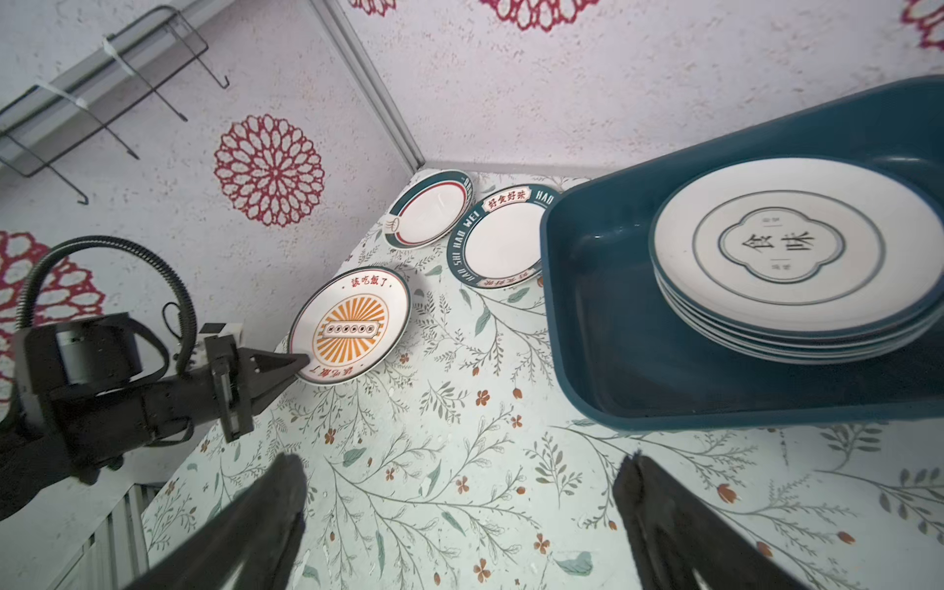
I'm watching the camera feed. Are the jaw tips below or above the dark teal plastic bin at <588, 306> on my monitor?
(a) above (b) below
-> (b)
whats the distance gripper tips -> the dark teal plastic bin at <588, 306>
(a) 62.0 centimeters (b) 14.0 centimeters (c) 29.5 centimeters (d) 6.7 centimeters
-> (c)
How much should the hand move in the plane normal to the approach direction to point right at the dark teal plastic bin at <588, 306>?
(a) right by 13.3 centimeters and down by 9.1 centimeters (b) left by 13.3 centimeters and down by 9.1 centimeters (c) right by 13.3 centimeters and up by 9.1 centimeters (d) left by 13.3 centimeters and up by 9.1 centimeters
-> (a)
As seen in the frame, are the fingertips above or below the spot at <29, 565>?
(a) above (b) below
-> (a)
